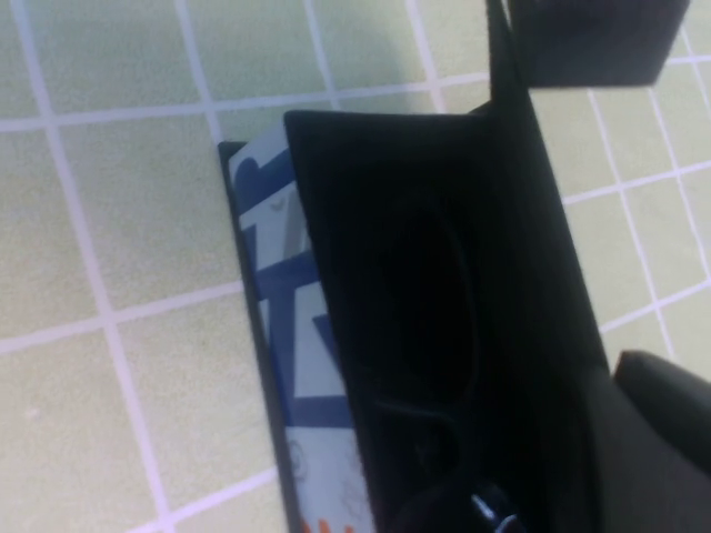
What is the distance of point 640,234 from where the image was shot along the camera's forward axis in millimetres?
258

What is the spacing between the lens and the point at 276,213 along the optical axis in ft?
0.53

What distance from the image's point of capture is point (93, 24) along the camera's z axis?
16.8 cm

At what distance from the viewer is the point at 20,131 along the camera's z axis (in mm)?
154

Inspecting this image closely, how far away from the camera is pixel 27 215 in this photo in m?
0.15

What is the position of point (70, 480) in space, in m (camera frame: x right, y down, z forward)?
(-0.064, 0.045, 0.153)

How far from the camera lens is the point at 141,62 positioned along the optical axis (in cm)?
17.3

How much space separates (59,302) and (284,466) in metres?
0.07

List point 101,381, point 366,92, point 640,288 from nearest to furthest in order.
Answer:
point 101,381 < point 366,92 < point 640,288

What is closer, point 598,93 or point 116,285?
point 116,285

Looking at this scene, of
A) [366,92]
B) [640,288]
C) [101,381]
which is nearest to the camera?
[101,381]

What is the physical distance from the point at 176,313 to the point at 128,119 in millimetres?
50

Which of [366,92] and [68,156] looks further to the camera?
[366,92]

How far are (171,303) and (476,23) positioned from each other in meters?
0.15

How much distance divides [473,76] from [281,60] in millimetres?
73

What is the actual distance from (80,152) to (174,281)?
0.04 meters

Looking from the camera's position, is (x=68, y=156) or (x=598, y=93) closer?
(x=68, y=156)

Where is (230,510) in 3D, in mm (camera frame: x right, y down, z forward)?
(-31, 59, 173)

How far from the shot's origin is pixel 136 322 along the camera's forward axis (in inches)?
6.35

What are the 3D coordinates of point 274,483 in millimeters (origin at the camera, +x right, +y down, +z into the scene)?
(-21, 54, 180)

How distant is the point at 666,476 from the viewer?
0.08 meters

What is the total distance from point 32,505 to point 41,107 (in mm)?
90

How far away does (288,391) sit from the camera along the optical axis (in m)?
0.17
